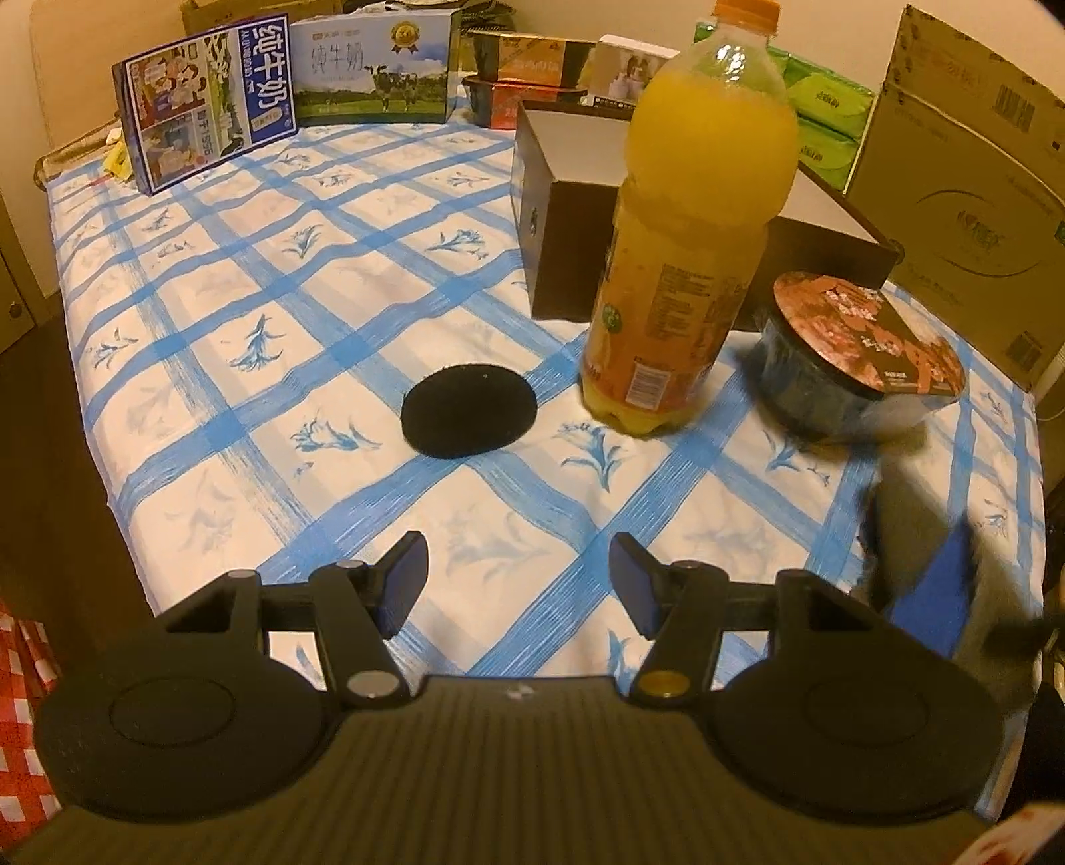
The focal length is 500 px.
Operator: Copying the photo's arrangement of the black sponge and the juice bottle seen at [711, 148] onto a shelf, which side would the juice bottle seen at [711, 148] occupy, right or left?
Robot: Right.
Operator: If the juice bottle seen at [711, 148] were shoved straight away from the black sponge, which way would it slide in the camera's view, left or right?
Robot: Right.
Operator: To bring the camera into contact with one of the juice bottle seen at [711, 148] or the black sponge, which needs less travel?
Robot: The juice bottle.
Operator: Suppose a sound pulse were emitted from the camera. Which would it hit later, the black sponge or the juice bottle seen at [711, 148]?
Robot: The black sponge.
